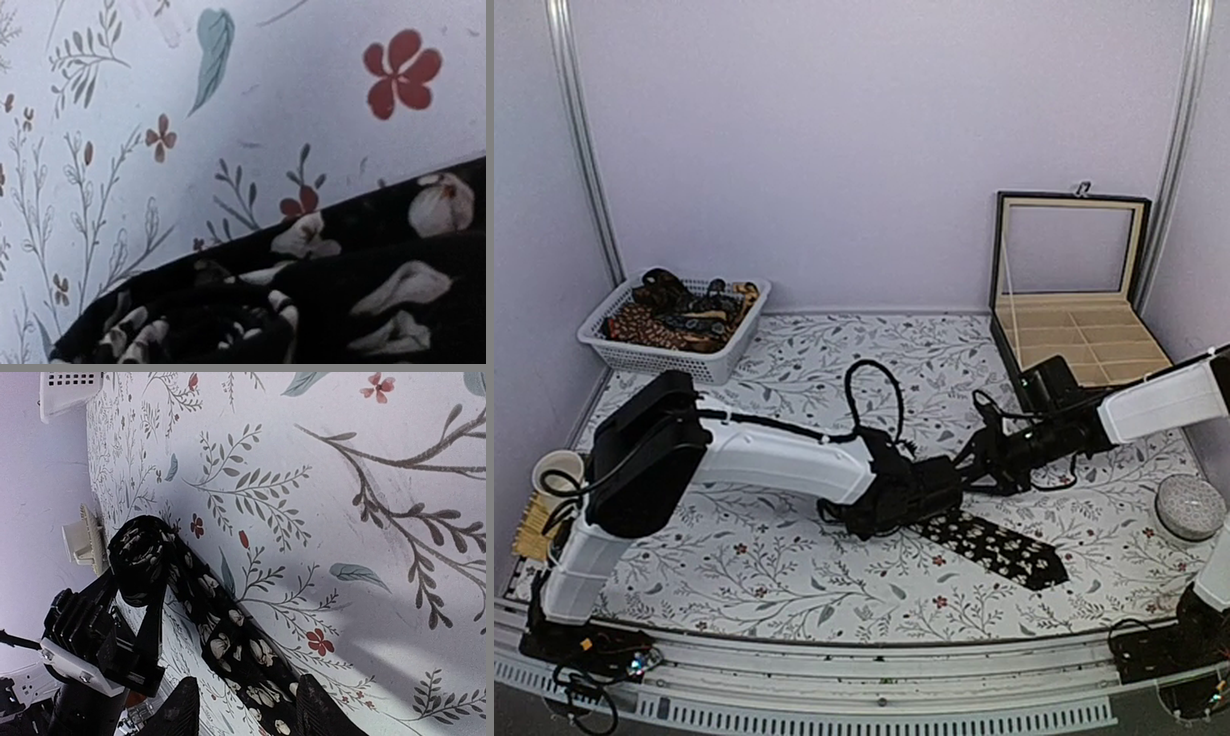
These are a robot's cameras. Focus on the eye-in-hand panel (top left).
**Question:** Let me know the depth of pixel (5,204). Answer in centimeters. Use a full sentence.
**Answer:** The camera is separated from pixel (5,204) by 20.0 cm.

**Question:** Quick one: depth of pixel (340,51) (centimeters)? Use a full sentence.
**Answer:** Pixel (340,51) is at a depth of 8.9 cm.

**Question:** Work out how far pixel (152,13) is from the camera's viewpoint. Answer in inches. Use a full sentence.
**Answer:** Pixel (152,13) appears at a camera distance of 5.0 in.

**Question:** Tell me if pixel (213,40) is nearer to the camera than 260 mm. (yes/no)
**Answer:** yes

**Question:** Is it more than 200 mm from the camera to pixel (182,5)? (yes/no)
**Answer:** no

